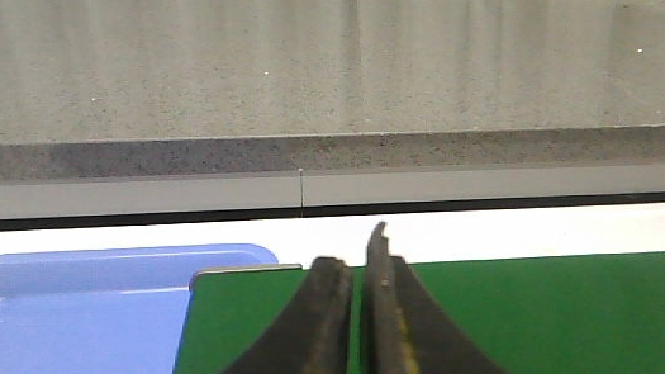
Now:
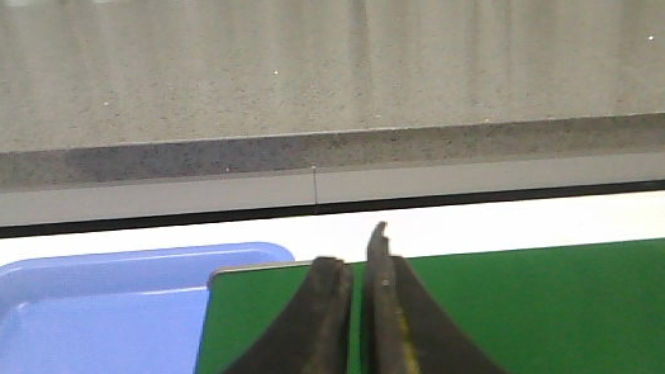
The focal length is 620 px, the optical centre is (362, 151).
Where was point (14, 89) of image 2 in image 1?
[0, 81]
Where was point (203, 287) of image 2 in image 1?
[183, 287]
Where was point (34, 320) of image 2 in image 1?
[12, 316]
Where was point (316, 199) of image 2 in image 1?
[302, 202]
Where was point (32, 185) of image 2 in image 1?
[15, 179]
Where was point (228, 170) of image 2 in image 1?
[215, 170]
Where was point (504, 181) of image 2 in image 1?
[491, 190]
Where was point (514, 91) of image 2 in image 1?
[503, 100]
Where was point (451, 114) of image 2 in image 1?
[440, 121]
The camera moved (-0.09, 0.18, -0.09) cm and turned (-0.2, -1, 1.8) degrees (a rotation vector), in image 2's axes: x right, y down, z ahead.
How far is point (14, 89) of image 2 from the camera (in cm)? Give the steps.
Same point in image 1: (0, 81)
Lens distortion: small
With the camera's turn undone = (0, 81) rotated by (0.2, 1, -1.8) degrees = (12, 91)
Disparity in x = 12 - 14 = -2 px, too small to triangulate
Depth ≈ 74.0 cm
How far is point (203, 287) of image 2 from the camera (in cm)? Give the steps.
Same point in image 1: (183, 287)
Lens distortion: small
With the camera's turn undone = (183, 287) rotated by (0.2, 1, -1.8) degrees = (199, 289)
Disparity in x = 199 - 203 = -4 px, too small to triangulate
Depth ≈ 53.9 cm
